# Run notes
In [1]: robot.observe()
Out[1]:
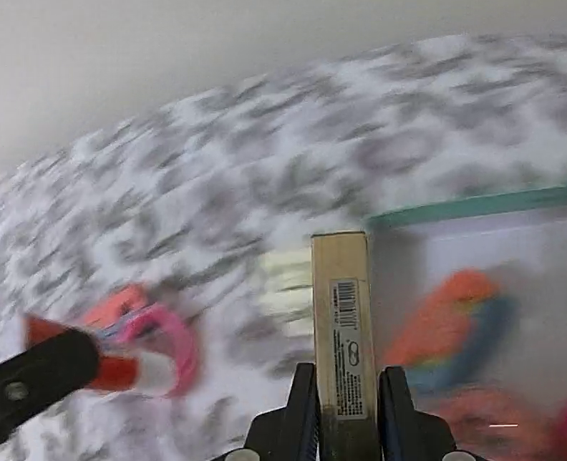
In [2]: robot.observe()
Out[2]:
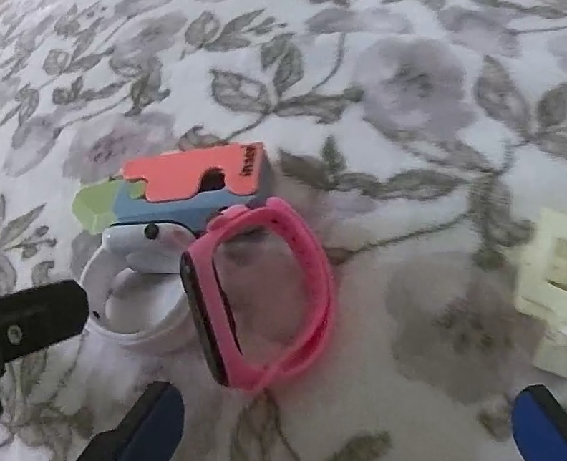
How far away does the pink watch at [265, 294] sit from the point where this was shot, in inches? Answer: 6.7
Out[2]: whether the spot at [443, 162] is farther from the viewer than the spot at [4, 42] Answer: Nope
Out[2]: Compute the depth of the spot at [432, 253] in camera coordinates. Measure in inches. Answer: 6.5
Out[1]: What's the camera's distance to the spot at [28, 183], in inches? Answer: 25.6
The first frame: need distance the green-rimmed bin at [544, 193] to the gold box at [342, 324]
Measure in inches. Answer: 7.3
